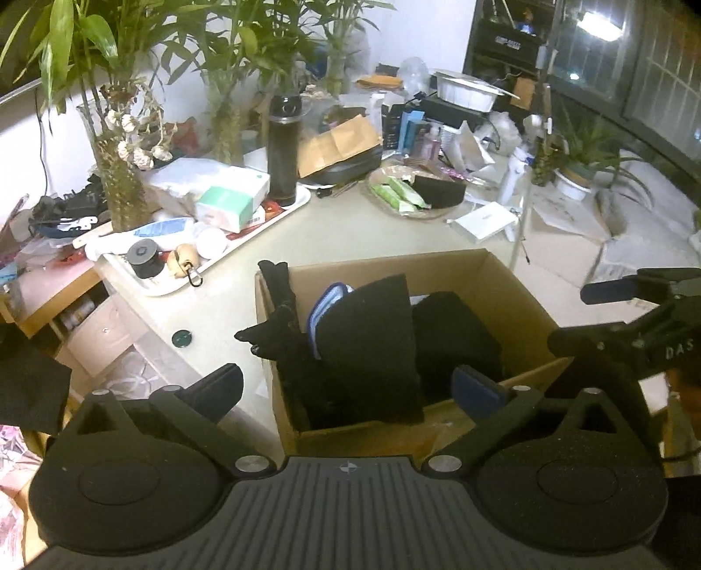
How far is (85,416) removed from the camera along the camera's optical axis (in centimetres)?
6.4

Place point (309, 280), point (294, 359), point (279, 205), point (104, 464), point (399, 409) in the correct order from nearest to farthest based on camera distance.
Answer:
point (104, 464), point (399, 409), point (294, 359), point (309, 280), point (279, 205)

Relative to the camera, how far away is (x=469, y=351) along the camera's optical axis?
0.811 feet

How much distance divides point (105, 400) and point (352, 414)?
0.149m

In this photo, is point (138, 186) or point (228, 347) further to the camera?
point (138, 186)

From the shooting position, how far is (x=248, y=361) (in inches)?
16.34

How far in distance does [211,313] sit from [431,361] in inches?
13.68

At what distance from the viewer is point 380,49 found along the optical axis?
136.7cm

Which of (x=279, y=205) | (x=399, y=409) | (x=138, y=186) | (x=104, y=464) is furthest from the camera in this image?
(x=279, y=205)

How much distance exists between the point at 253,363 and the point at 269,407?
69 millimetres

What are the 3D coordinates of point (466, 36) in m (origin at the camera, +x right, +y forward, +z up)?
(0.567, 1.107, 1.210)

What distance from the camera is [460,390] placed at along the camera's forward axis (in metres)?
0.121

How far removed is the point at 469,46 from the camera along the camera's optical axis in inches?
44.72

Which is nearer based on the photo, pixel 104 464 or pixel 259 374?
pixel 104 464

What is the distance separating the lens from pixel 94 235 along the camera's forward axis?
519 mm

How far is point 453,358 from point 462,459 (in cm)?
19.1

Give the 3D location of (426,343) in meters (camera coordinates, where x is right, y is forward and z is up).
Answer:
(0.064, 0.255, -0.042)

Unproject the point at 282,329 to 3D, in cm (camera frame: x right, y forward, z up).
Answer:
(-4.1, 20.8, -2.4)

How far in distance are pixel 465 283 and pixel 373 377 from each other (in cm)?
22.8

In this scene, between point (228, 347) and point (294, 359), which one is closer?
point (294, 359)

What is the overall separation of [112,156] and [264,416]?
502 millimetres

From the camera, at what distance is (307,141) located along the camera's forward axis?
0.713 meters

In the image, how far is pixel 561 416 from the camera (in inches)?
2.93
